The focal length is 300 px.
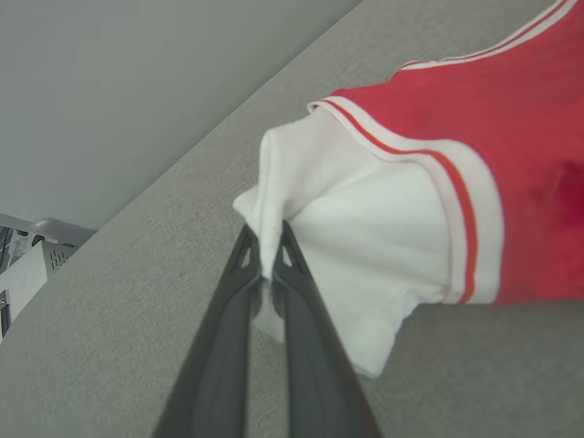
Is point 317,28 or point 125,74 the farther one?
point 317,28

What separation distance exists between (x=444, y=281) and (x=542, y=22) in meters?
0.202

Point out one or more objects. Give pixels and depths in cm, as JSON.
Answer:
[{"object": "white cabinet", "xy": [18, 274], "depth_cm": 55.7}]

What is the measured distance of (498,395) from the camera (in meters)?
0.156

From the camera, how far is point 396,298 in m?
0.122

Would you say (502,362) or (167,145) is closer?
(502,362)

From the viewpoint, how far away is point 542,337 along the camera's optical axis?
0.158 metres

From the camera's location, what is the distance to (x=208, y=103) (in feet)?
1.553

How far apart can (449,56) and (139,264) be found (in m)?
0.295

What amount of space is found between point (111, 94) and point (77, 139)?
91mm

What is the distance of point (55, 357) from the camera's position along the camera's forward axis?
241 mm

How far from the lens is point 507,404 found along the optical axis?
0.504 ft

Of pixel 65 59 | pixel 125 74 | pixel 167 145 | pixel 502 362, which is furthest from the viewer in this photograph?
pixel 167 145

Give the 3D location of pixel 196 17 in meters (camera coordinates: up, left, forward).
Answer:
(0.261, 0.123, 0.358)

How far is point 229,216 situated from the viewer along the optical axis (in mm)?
231

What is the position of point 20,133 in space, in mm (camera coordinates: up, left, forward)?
(115, 363, 344)

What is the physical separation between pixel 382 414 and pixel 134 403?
17.0 cm

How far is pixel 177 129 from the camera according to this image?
48.0 centimetres
